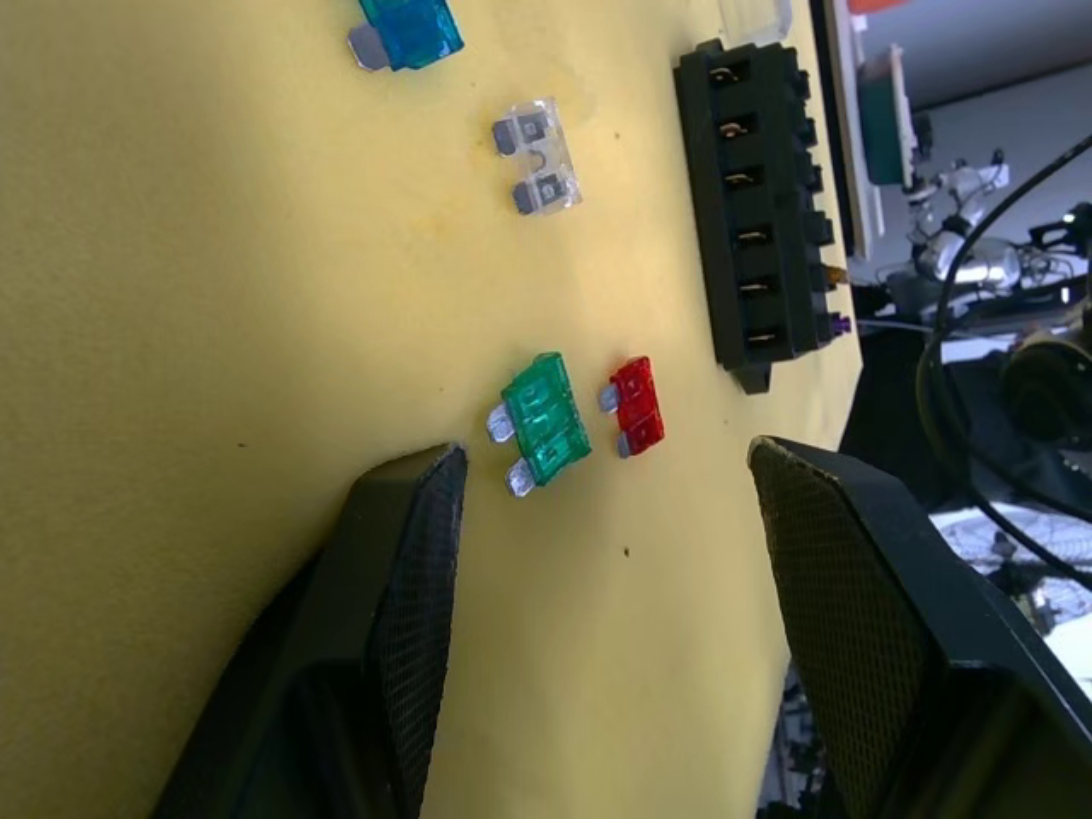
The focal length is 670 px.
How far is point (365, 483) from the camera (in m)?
0.074
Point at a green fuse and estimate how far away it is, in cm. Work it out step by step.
Position in the image: (546, 418)
Edges: (517, 375), (554, 476)
Apparent span = sqrt((554 - 517)^2 + (476 - 375)^2) = 108 px
Physical span ≈ 1.7 cm
Depth = focal length * physical span / apparent span = 670 * 1.7 / 108 = 10.5 cm
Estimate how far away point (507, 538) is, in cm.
10.0
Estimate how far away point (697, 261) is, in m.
0.193
